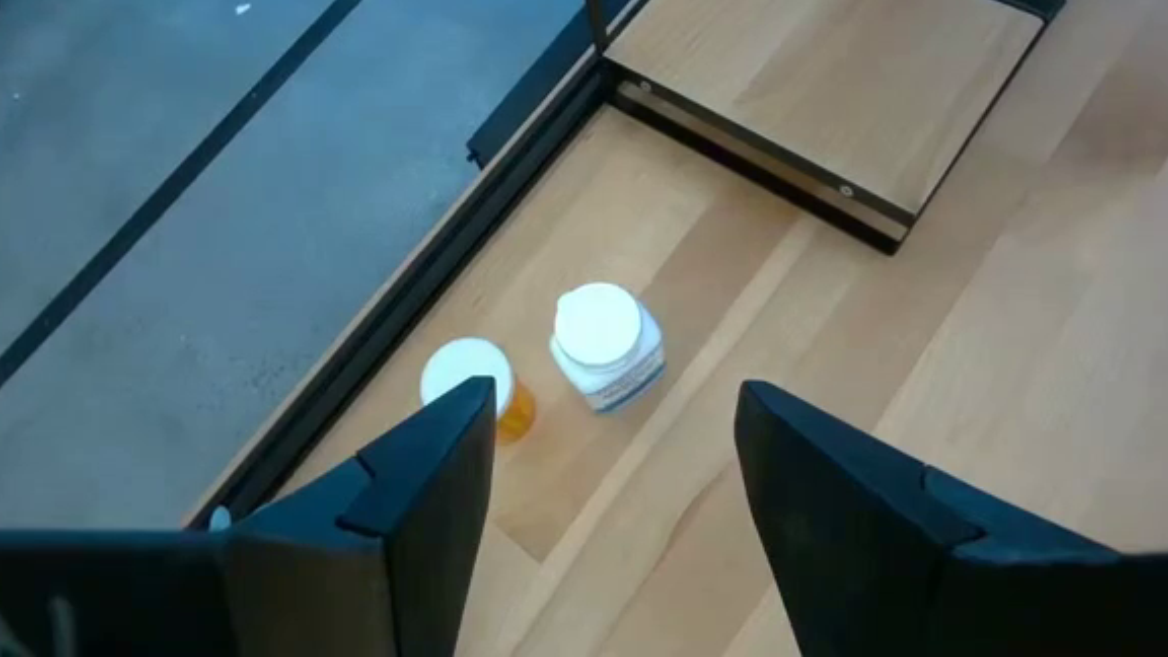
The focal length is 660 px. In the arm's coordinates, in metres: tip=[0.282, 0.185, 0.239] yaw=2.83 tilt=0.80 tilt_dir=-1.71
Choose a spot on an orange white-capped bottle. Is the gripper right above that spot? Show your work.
Orange white-capped bottle: at (453, 361)
Spot straight below the gripper: (665, 540)
Gap right in the image ≈ -0.094 m
Gap up in the image ≈ 0.077 m
Image right, in the arm's axes = (cos(yaw), sin(yaw)) = (cos(2.83), sin(2.83)) = (-0.952, 0.307)
Image up, in the arm's axes = (-sin(yaw), cos(yaw)) = (-0.307, -0.952)
Move = gap right · image right + gap up · image up = -0.094 · (-0.952, 0.307) + 0.077 · (-0.307, -0.952) = (0.066, -0.102) m
Target = tip + move = (0.282, 0.185) + (0.066, -0.102) = (0.348, 0.083) m
Length of the move = √(0.066² + (-0.102)²) = 0.121 m
Lined up (within 0.02 m)? 0.121 ≥ 0.02, so no
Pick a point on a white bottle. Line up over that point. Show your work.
White bottle: at (601, 341)
Spot straight below the gripper: (665, 540)
Gap right in the image ≈ -0.020 m
Gap up in the image ≈ 0.076 m
Image right, in the arm's axes = (cos(yaw), sin(yaw)) = (cos(2.83), sin(2.83)) = (-0.952, 0.307)
Image up, in the arm's axes = (-sin(yaw), cos(yaw)) = (-0.307, -0.952)
Move = gap right · image right + gap up · image up = -0.020 · (-0.952, 0.307) + 0.076 · (-0.307, -0.952) = (-0.004, -0.078) m
Target = tip + move = (0.282, 0.185) + (-0.004, -0.078) = (0.278, 0.107) m
Length of the move = √((-0.004)² + (-0.078)²) = 0.078 m
Lined up before moving (within 0.02 m)? 0.078 ≥ 0.02, so no
